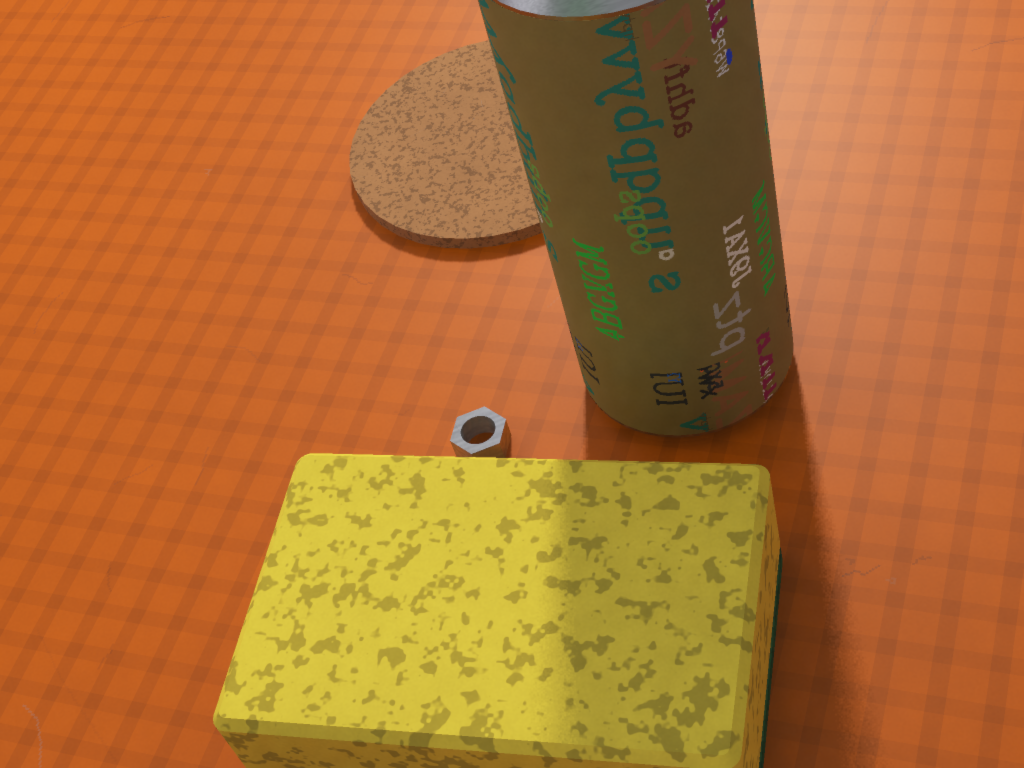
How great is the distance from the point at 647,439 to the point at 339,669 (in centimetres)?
10.4

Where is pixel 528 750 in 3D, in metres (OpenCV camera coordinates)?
(0.003, 0.070, 0.303)

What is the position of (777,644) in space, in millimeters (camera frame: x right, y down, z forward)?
(58, 57, 344)

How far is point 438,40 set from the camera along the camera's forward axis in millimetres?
507

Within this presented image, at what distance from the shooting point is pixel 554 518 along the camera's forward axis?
1.097 feet

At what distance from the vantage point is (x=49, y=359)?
45.1 cm

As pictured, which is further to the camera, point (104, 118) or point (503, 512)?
point (104, 118)

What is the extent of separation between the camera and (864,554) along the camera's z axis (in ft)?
1.161

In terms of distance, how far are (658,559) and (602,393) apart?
0.226ft

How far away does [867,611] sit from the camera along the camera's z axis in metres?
0.345

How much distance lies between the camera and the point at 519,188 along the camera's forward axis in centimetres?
44.8

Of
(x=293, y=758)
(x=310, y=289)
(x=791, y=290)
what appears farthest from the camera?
(x=310, y=289)

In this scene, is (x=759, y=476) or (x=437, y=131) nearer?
(x=759, y=476)

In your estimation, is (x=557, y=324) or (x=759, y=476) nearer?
(x=759, y=476)

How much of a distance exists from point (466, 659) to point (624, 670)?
0.032 m

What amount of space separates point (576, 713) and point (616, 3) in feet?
0.437

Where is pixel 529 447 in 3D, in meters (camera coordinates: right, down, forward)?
(0.004, 0.016, 0.394)

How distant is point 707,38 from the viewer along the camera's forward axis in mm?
297

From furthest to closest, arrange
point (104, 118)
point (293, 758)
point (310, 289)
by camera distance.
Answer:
1. point (104, 118)
2. point (310, 289)
3. point (293, 758)

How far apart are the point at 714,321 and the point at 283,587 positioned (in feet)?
0.362

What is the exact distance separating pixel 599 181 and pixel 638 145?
0.013m

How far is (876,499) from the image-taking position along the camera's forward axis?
36.3 cm

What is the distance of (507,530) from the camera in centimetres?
33.5
